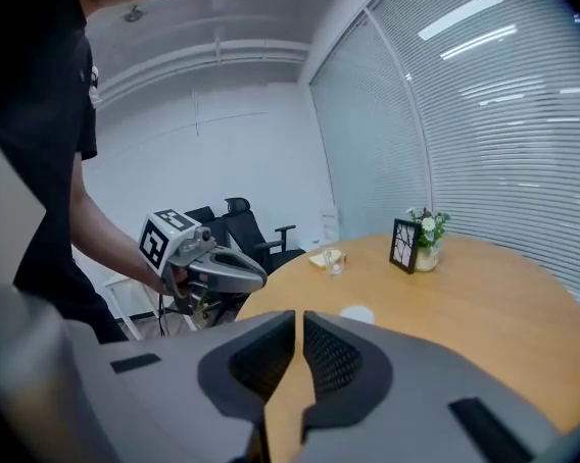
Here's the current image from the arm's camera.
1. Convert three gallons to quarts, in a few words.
Twelve quarts.
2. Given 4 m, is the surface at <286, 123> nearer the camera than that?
yes
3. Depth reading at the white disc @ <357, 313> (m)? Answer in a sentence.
The depth of the white disc @ <357, 313> is 0.22 m.
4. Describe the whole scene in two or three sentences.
A round wooden table stands in a white room with a glass partition and horizontal blinds, holding a white disc, a clear cup, a black-framed picture and a vase of flowers. On the left, a person in dark clothes holds a grey gripper device with black-and-white square markers on it, and black office chairs are behind it. The dark jaws of another gripper fill the foreground.
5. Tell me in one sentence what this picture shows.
A gripper's-eye view of a round wooden table with a few small items on it, while a person at the left holds another gripper with printed markers.
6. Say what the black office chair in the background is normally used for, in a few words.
Sitting on, usually at a desk.
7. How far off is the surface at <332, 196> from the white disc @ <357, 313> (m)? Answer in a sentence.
In the real scene, the white disc @ <357, 313> and the surface at <332, 196> are separated by 1.78 m, point to point.
